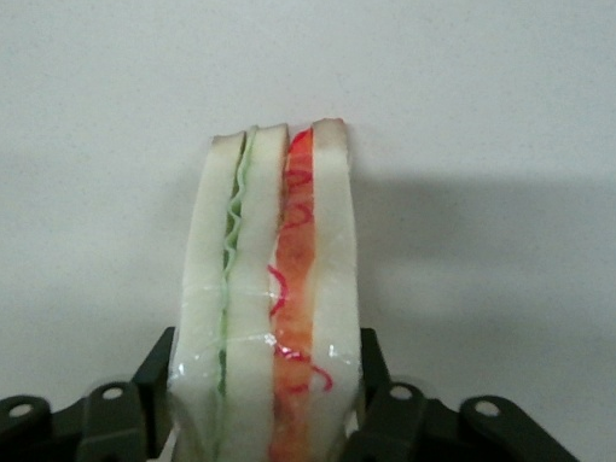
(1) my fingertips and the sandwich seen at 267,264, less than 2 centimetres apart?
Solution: Nope.
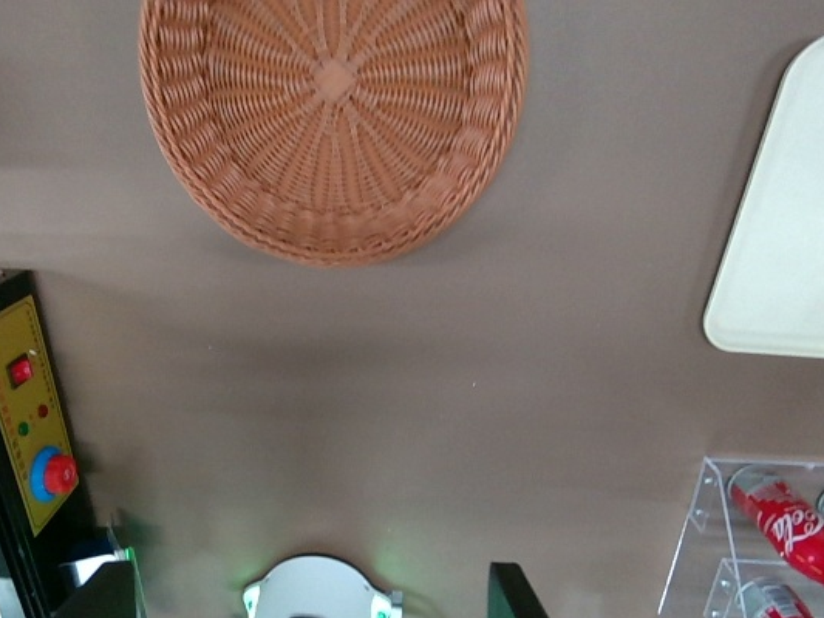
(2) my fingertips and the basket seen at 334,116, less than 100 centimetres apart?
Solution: Yep.
